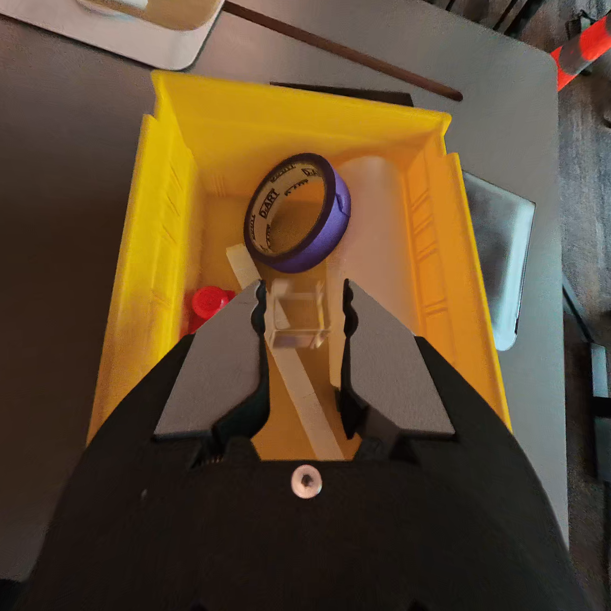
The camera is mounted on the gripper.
Okay, the purple tape roll at column 299, row 213 versus the red cap at column 208, row 302: which one's closer to the camera?
Answer: The red cap.
If I'm looking through this camera, how far away is the surface at column 110, row 410?
Answer: Approximately 0.121 m.
Tell me the distance from the viewpoint to the surface at column 428, row 531.
Answer: Approximately 0.043 m.
